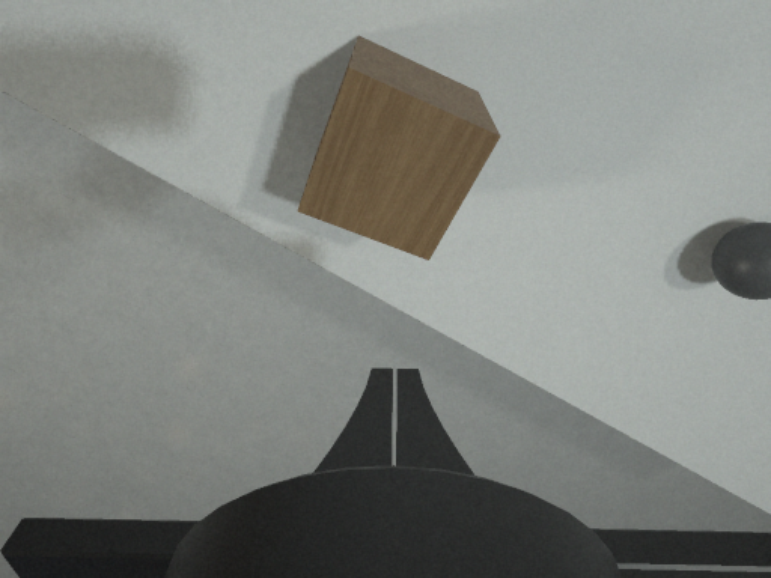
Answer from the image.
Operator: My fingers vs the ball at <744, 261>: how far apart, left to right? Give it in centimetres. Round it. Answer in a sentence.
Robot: The lateral move that lines the hand up with the ball at <744, 261> is 17 cm right.
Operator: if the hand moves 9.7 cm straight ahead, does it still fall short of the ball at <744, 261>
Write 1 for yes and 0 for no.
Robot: 1
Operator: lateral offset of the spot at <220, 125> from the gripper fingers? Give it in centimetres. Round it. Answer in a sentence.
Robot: The arm's lateral step to align the jaws with the spot at <220, 125> is 9 cm left.
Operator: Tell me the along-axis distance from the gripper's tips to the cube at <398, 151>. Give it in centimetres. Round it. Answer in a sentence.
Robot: Only counting the approach direction, the cube at <398, 151> is forward of the fingertip plane by 10 cm.
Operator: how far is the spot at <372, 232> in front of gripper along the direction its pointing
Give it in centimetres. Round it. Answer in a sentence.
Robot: For the fingertips to be even with the spot at <372, 232>, the arm must advance 10 cm.
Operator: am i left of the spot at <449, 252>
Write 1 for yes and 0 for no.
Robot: 1
